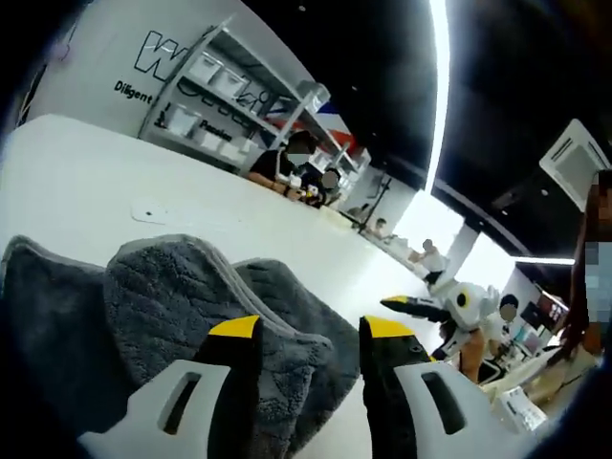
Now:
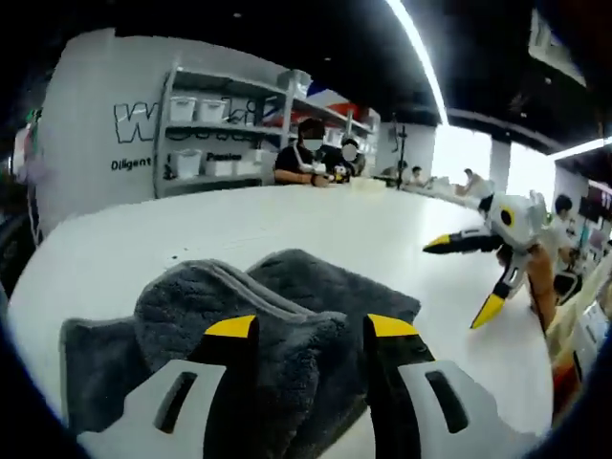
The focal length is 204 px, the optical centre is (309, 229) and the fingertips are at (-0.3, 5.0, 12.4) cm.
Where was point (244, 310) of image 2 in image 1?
[233, 309]
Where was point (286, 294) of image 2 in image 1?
[268, 303]
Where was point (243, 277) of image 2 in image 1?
[233, 273]
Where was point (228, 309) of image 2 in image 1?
[218, 303]
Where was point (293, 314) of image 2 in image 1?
[279, 327]
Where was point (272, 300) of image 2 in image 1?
[259, 307]
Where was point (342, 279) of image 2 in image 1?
[315, 305]
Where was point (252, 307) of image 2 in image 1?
[241, 308]
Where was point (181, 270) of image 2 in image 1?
[177, 242]
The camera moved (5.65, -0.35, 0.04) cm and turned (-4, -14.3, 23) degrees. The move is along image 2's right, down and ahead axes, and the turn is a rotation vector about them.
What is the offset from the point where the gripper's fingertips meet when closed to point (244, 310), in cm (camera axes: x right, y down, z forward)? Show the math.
In image 1: (233, 309)
Lens distortion: small
Corrected for the turn = (233, 309) rotated by (4, 14.3, -23) degrees = (318, 302)
Disparity in x = 318 − 244 = 74 px
Pixels from centre = 318 − 309 = 9 px
Depth = (focal length × move right − pixels from centre × move ahead) / disparity = (204 × 5.65 − 9 × 0.04) / 74 = (1152.6 − 0.36) / 74 = 1152.24 / 74 = 15.6 cm
Right of the camera ≈ -5.5 cm
Down from the camera ≈ 6.8 cm
Offset = (right, down, depth) − fingertips = (-5.5, 6.8, 15.6) − (-0.3, 5.0, 12.4) = (-5.2, 1.8, 3.2) cm
Is that point where the fingertips would close? no
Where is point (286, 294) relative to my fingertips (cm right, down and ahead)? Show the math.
In image 1: (268, 303)
Lens distortion: small
Corrected for the turn = (268, 303) rotated by (4, 14.3, -23) degrees = (347, 287)
Disparity in x = 347 − 286 = 61 px
Pixels from centre = 347 − 309 = 38 px
Depth = (focal length × move right − pixels from centre × move ahead) / disparity = (204 × 5.65 − 38 × 0.04) / 61 = (1152.6 − 1.52) / 61 = 1151.08 / 61 = 18.9 cm
Right of the camera ≈ -2.2 cm
Down from the camera ≈ 6.2 cm
Offset = (right, down, depth) − fingertips = (-2.2, 6.2, 18.9) − (-0.3, 5.0, 12.4) = (-1.9, 1.2, 6.5) cm
Is that point where the fingertips would close? no
